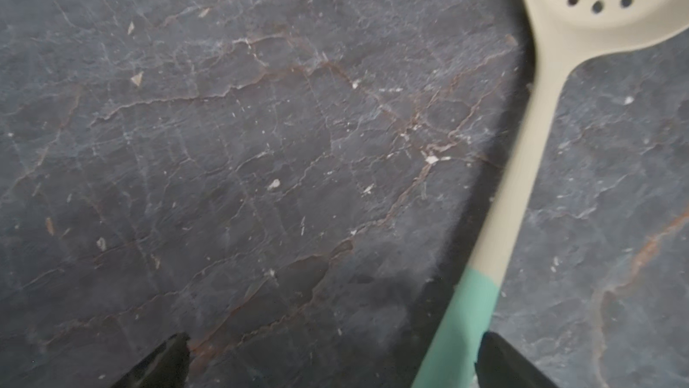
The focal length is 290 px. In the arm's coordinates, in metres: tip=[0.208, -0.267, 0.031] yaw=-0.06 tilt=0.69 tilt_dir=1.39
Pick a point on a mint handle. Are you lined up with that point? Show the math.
Mint handle: at (446, 364)
Going straight down, the gripper lands at: (327, 337)
Error right in the image ~ 0.038 m
Error up in the image ~ -0.004 m
Image right, in the arm's axes = (cos(yaw), sin(yaw)) = (cos(-0.06), sin(-0.06)) = (0.998, -0.060)
Image up, in the arm's axes = (-sin(yaw), cos(yaw)) = (0.060, 0.998)
Move = error right * image right + error up * image up = 0.038 * (0.998, -0.060) + (-0.004) * (0.060, 0.998) = (0.038, -0.006) m
Goal = tip + move = (0.208, -0.267) + (0.038, -0.006) = (0.246, -0.273) m
Distance to move = sqrt(0.038**2 + (-0.006)**2) = 0.038 m
Lined up (within 0.02 m)? 0.038 >= 0.02, so no
